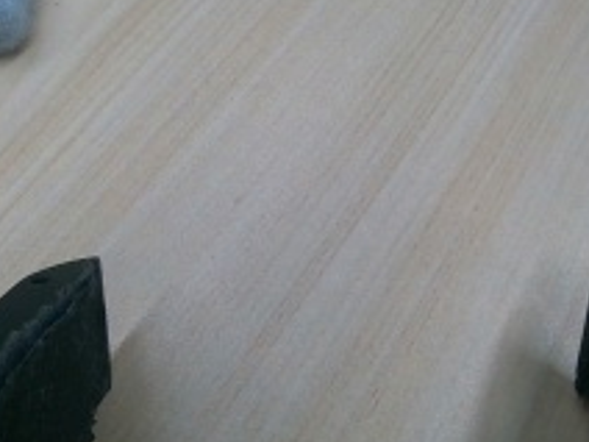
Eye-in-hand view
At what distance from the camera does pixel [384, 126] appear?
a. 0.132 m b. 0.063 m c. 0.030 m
a
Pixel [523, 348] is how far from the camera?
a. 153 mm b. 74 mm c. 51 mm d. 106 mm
d
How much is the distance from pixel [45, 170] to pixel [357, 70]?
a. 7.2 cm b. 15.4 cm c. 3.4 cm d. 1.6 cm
a
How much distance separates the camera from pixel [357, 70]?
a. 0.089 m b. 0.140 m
b
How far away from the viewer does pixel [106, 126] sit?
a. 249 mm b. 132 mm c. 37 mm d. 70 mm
b
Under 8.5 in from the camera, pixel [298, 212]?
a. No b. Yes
b
